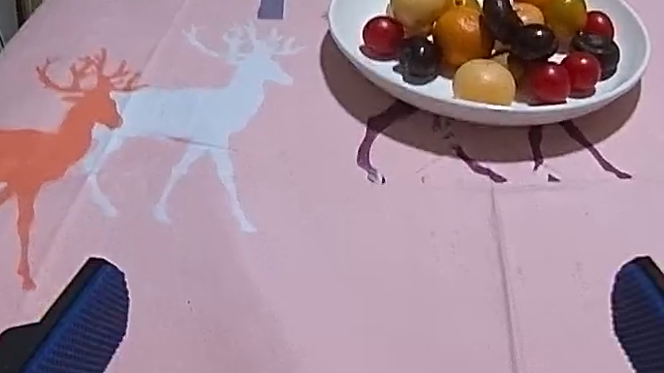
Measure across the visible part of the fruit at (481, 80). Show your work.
Real size ≈ 4.1 cm
Opposite edges: (454, 76), (514, 85)
Size in pixels = √((514 − 454)² + (85 − 76)²) = 61 px
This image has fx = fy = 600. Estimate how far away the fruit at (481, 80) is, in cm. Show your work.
Depth = focal length × real size ÷ size in pixels = 600 × 4.1 ÷ 61 = 40.3 cm
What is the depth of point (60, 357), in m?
0.08
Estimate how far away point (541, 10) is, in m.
0.48
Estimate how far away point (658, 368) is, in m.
0.09
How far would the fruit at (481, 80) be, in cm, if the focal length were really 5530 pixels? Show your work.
Depth = focal length × real size ÷ size in pixels = 5530 × 4.1 ÷ 61 = 371.7 cm
